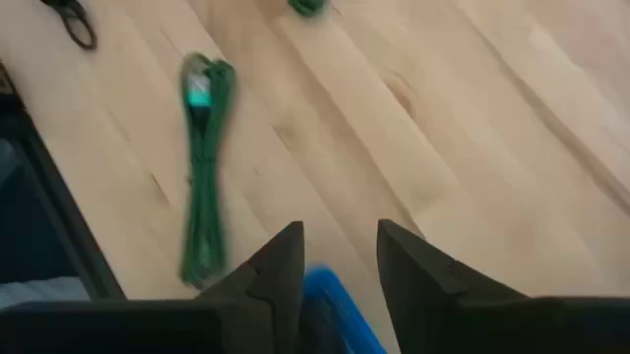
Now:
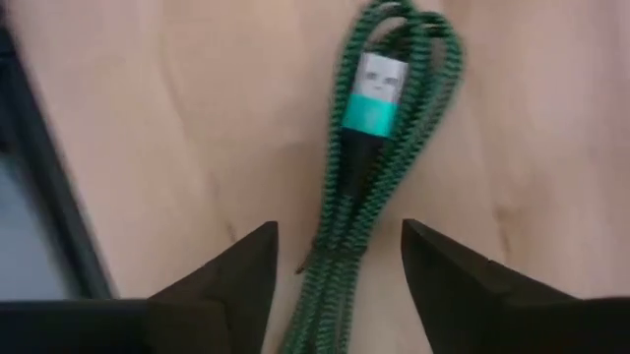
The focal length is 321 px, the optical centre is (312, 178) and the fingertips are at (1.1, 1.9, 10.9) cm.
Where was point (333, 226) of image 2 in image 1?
[196, 148]
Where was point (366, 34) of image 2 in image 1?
[190, 69]
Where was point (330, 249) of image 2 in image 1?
[199, 159]
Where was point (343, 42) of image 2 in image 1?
[181, 72]
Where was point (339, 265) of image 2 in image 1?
[205, 166]
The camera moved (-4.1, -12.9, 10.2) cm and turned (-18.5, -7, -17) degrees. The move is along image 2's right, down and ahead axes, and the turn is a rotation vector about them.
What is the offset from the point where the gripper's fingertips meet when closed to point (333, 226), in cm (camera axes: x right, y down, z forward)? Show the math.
Match in image 1: (196, 148)
Lens distortion: small
Without the rotation = (196, 148) rotated by (18.5, 7, 17) degrees = (260, 10)
Disparity in y = 10 - 226 = -216 px
Pixels from centre = 10 - 178 = -168 px
Depth = (focal length × move down - pixels from centre × move ahead) / disparity = (321 × (-12.9) - (-168) × 10.2) / (-216) = (-4140.9 - (-1713.6)) / (-216) = -2427.3 / (-216) = 11.2 cm
Right of the camera = (x - centre x) × depth / focal length = (333 - 312) × 11.2 / 321 = 0.7 cm
Down from the camera = (y - centre y) × depth / focal length = (226 - 178) × 11.2 / 321 = 1.7 cm
From the fingertips = (right, down, depth) - fingertips = (0.7, 1.7, 11.2) - (1.1, 1.9, 10.9) = (-0.4, -0.2, 0.3) cm
Between the fingers? yes
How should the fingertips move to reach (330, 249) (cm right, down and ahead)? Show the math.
Match in image 1: (199, 159)
Lens distortion: small
Without the rotation = (199, 159) rotated by (18.5, 7, 17) degrees = (260, 24)
Disparity in y = 24 - 249 = -225 px
Pixels from centre = 24 - 178 = -154 px
Depth = (focal length × move down - pixels from centre × move ahead) / disparity = (321 × (-12.9) - (-154) × 10.2) / (-225) = (-4140.9 - (-1570.8)) / (-225) = -2570.1 / (-225) = 11.4 cm
Right of the camera = (x - centre x) × depth / focal length = (330 - 312) × 11.4 / 321 = 0.6 cm
Down from the camera = (y - centre y) × depth / focal length = (249 - 178) × 11.4 / 321 = 2.5 cm
From the fingertips = (right, down, depth) - fingertips = (0.6, 2.5, 11.4) - (1.1, 1.9, 10.9) = (-0.5, 0.6, 0.5) cm
Between the fingers? yes
